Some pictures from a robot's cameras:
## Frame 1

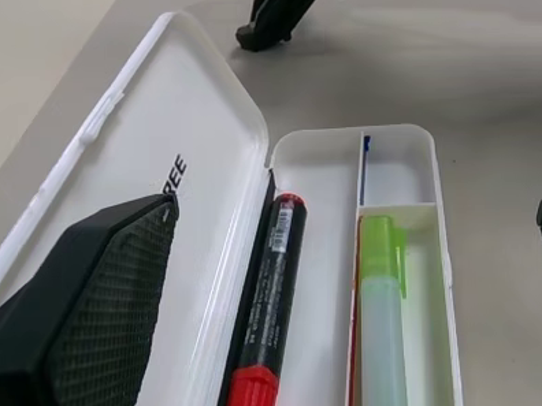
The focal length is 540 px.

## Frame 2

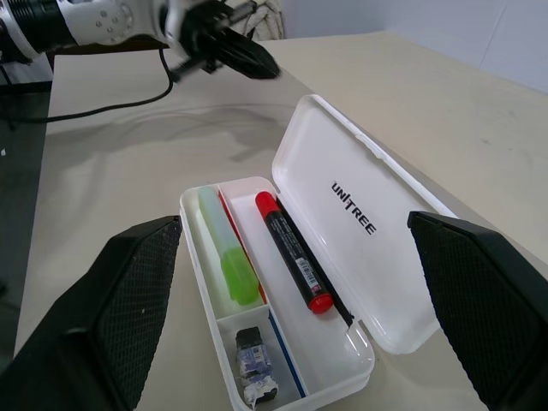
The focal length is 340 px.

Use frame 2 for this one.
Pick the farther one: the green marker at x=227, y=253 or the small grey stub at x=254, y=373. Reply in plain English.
Looking at the green marker at x=227, y=253 and the small grey stub at x=254, y=373, the one further back is the green marker.

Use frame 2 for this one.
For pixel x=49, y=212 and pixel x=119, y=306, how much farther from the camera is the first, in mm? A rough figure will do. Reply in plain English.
From the camera, pixel x=49, y=212 is more distant than pixel x=119, y=306 by 236 millimetres.

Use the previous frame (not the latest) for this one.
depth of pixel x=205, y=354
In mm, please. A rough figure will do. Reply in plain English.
Relative to the camera, pixel x=205, y=354 sits at a depth of 215 millimetres.

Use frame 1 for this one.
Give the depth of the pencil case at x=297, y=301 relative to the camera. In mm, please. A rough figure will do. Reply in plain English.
The camera depth at the pencil case at x=297, y=301 is 246 millimetres.

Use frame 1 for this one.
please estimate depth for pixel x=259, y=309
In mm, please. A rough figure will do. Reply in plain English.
The estimated depth of pixel x=259, y=309 from the camera is 227 millimetres.

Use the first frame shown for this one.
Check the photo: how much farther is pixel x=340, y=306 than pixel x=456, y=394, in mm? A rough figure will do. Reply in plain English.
Behind pixel x=456, y=394, at a greater camera distance, sits pixel x=340, y=306, by 51 millimetres.

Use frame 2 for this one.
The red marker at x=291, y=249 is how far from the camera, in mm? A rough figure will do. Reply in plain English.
From the look of it, the red marker at x=291, y=249 is 264 millimetres from the camera.

